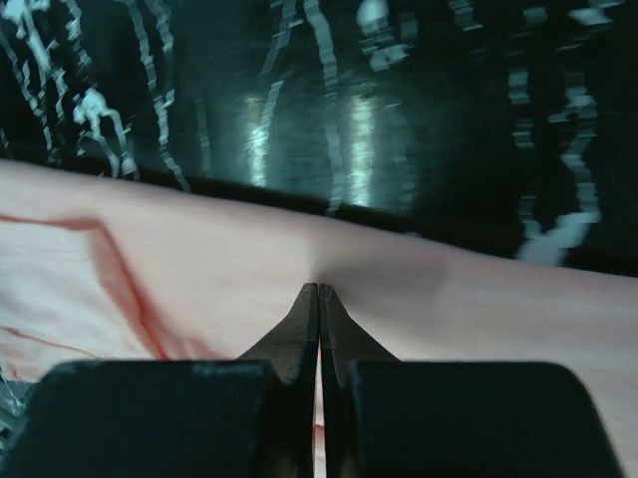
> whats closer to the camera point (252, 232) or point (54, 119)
point (252, 232)
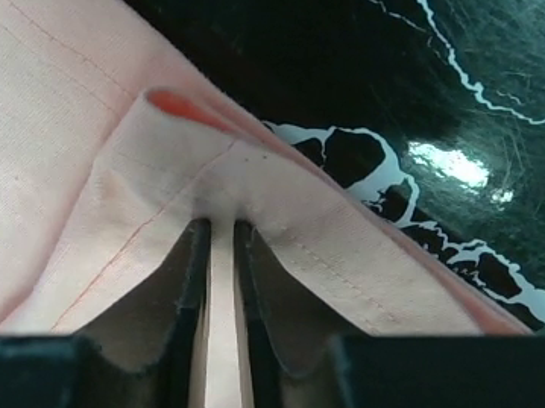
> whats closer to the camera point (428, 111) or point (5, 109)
point (428, 111)
